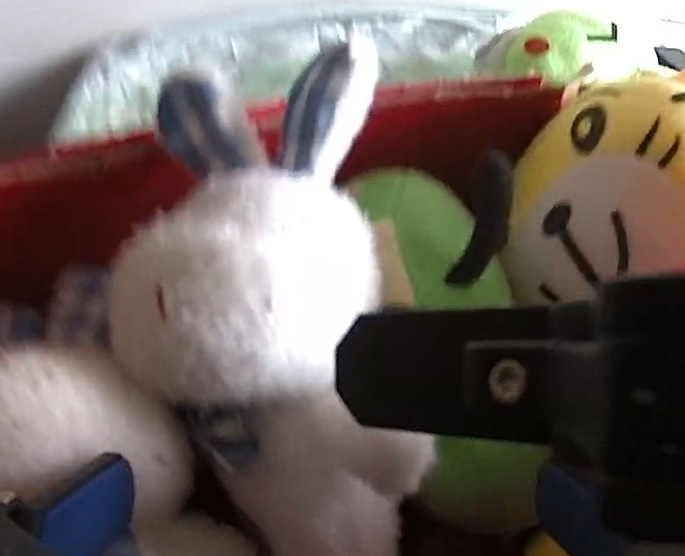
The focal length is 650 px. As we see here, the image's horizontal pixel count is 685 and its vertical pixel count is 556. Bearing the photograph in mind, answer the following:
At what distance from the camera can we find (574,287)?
19.7 centimetres

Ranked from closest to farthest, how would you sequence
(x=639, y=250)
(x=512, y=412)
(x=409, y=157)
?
1. (x=512, y=412)
2. (x=639, y=250)
3. (x=409, y=157)

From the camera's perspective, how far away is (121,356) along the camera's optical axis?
0.161m

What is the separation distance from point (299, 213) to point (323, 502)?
73mm

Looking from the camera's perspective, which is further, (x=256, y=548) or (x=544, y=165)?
(x=544, y=165)

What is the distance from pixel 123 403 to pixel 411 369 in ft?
0.299

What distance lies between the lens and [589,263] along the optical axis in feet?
0.633

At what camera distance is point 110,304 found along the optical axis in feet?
0.543

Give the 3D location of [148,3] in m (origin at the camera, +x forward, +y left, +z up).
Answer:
(0.518, 0.169, 0.241)

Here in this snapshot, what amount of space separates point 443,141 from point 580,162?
0.058 metres

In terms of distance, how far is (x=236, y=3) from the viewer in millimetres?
531

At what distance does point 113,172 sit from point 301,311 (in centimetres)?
10.1

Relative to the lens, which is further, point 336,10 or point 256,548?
point 336,10

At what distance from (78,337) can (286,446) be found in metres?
0.088

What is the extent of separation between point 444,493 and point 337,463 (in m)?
0.036

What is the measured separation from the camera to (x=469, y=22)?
0.525 m

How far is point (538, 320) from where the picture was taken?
81 millimetres

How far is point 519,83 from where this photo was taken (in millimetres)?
241

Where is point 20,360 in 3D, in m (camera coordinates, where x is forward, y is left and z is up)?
(0.150, 0.081, -0.020)

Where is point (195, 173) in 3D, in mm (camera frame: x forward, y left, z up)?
(200, 46, 33)

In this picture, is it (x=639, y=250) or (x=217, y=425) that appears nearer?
(x=217, y=425)

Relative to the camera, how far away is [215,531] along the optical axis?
0.173 m

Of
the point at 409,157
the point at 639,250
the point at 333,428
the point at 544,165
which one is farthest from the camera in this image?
the point at 409,157
